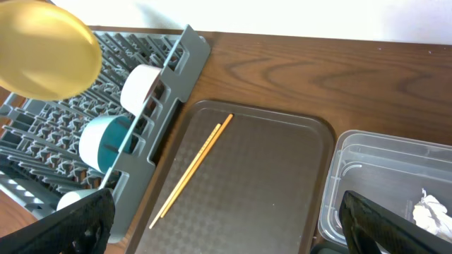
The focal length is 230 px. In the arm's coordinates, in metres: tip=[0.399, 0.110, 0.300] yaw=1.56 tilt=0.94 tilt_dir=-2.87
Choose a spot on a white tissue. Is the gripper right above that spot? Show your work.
White tissue: at (432, 219)
Spot straight below the gripper: (294, 231)
Offset right in the picture: about 0.170 m
Offset up in the picture: about 0.012 m
Picture right, in the arm's axes = (cos(yaw), sin(yaw)) = (cos(1.56), sin(1.56)) = (0.011, 1.000)
Picture up, in the arm's axes = (-sin(yaw), cos(yaw)) = (-1.000, 0.011)
Move = offset right * picture right + offset up * picture up = 0.170 * (0.011, 1.000) + 0.012 * (-1.000, 0.011) = (-0.010, 0.170) m
New position = tip + move = (0.399, 0.110) + (-0.010, 0.170) = (0.389, 0.280) m
Length of the move = sqrt((-0.010)^2 + 0.170^2) = 0.170 m
Lined up (within 0.02 m)? 0.170 >= 0.02, so no
